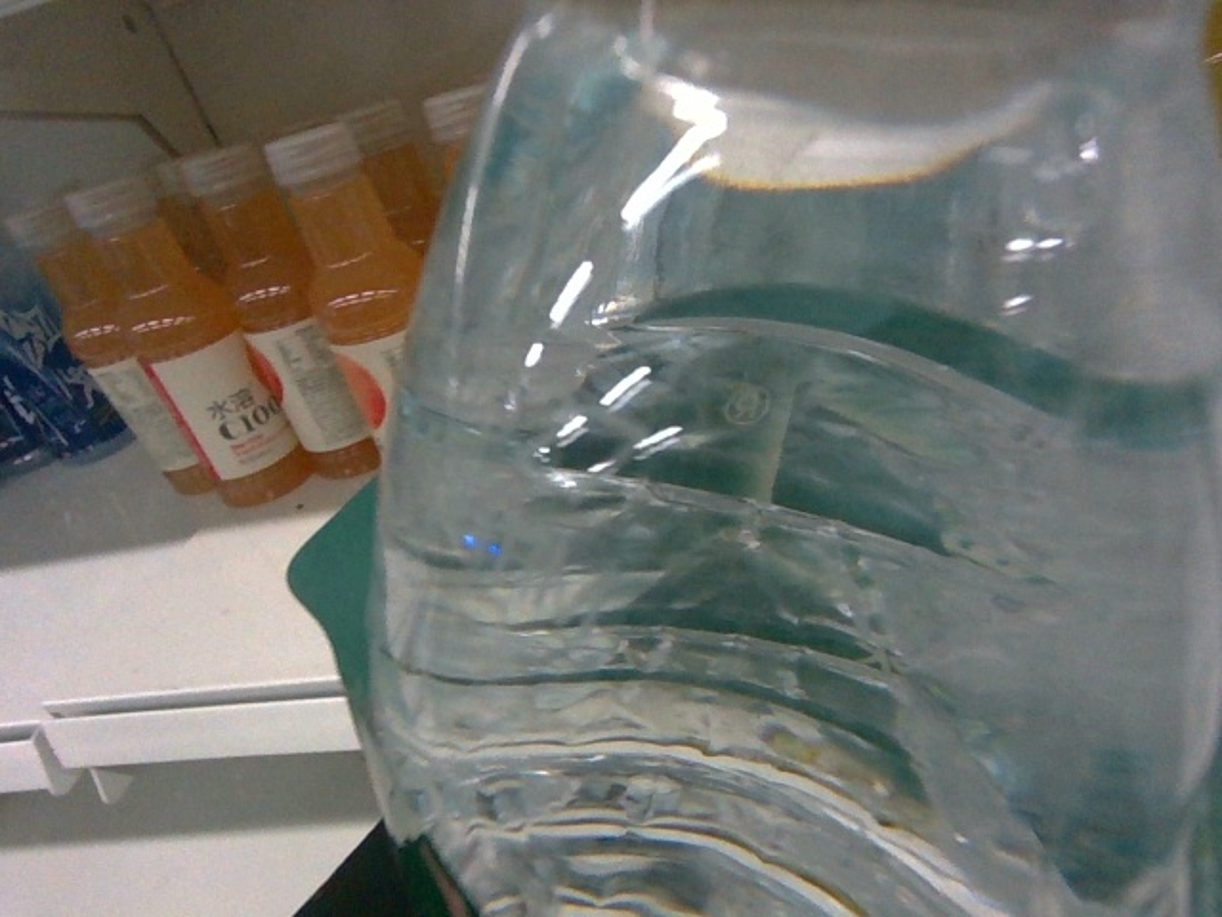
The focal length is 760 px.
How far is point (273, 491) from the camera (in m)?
0.480
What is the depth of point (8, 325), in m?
0.565
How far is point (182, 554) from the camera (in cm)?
45.3
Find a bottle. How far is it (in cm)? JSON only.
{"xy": [270, 276], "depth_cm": 42.2}
